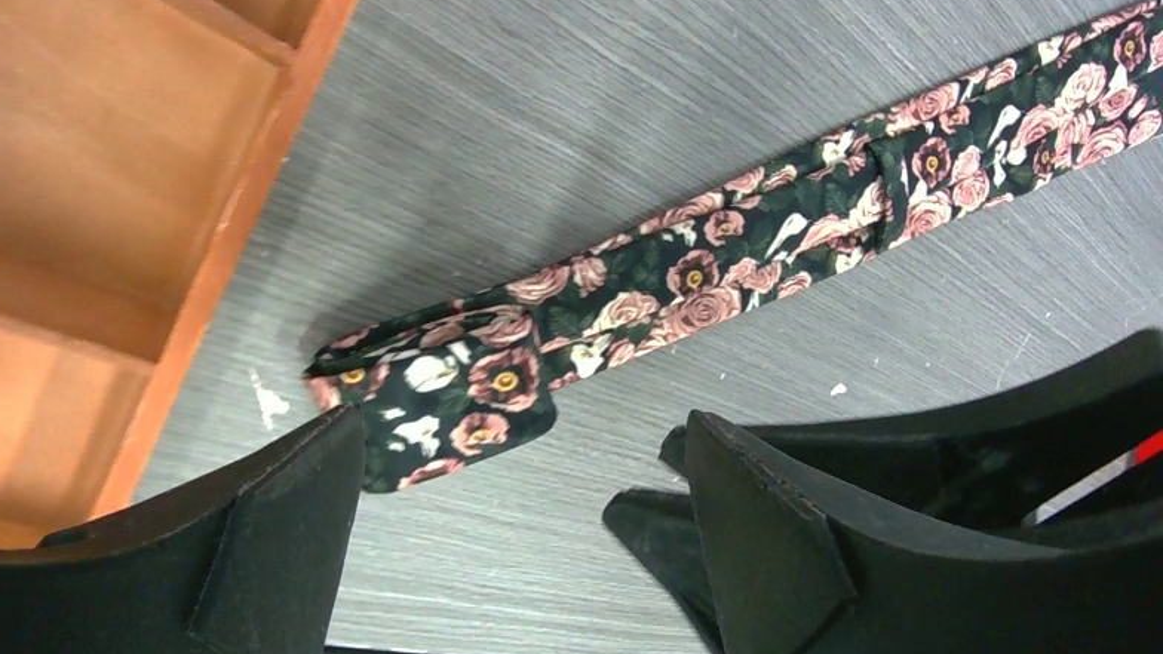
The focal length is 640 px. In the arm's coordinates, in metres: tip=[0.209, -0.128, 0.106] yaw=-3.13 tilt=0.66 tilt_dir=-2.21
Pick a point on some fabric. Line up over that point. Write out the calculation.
Fabric: at (453, 371)
Where the gripper would land: (448, 349)
Offset right in the picture ≈ 0.001 m
Offset up in the picture ≈ -0.007 m
Picture right, in the arm's axes = (cos(yaw), sin(yaw)) = (cos(-3.13), sin(-3.13)) = (-1.000, -0.012)
Picture up, in the arm's axes = (-sin(yaw), cos(yaw)) = (0.012, -1.000)
Move = offset right * picture right + offset up * picture up = 0.001 * (-1.000, -0.012) + (-0.007) * (0.012, -1.000) = (-0.001, 0.007) m
Goal = tip + move = (0.209, -0.128) + (-0.001, 0.007) = (0.208, -0.121) m
Distance to move = sqrt((-0.001)^2 + 0.007^2) = 0.007 m
Lined up before moving (within 0.02 m)? 0.007 < 0.02, so yes
